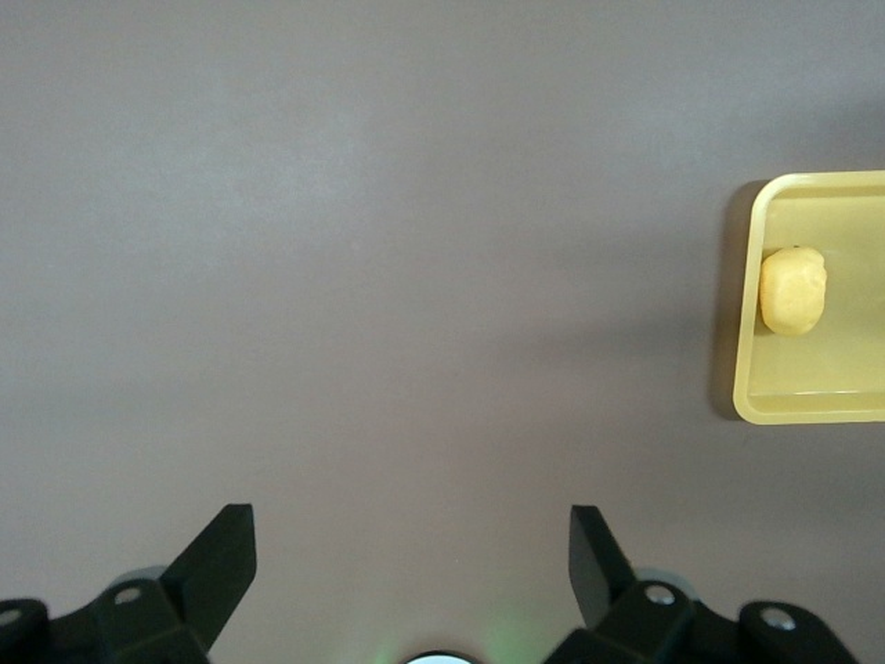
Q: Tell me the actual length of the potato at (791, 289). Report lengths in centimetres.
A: 8.7
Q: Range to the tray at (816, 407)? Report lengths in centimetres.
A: 58.3
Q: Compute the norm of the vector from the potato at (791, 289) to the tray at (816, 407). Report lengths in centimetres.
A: 15.3
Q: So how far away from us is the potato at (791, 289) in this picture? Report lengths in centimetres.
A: 52.3
